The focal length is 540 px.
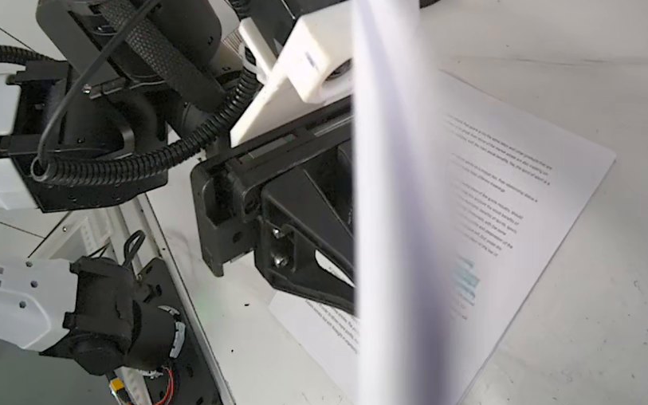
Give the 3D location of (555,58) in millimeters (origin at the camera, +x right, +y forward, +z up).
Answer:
(230, 503, 134)

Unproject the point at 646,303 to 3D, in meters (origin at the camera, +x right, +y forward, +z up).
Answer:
(0.245, 0.393, -0.070)

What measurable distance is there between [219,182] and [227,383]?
369 mm

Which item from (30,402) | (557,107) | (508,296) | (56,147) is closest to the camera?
(56,147)

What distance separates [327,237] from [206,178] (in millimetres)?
64

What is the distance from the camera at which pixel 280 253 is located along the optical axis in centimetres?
26.4

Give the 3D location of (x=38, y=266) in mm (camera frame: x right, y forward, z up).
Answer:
(-242, 484, -49)

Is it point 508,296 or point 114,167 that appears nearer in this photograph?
point 114,167

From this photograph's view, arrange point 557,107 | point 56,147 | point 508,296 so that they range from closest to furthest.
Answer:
point 56,147 < point 508,296 < point 557,107

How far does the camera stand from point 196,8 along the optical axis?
0.844 ft

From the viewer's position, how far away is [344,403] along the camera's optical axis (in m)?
0.494

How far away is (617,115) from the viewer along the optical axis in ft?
1.487

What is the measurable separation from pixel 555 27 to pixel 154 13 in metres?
0.421

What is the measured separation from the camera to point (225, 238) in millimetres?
265

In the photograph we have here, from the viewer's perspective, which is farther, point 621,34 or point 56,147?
point 621,34

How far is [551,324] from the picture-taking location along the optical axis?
16.70 inches

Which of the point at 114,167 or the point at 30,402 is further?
the point at 30,402

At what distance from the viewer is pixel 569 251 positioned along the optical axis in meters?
0.436

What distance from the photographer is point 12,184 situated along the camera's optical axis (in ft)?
1.037

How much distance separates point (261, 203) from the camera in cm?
24.7

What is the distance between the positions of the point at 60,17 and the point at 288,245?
146mm

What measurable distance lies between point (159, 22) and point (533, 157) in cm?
35.6

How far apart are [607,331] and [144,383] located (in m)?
0.475
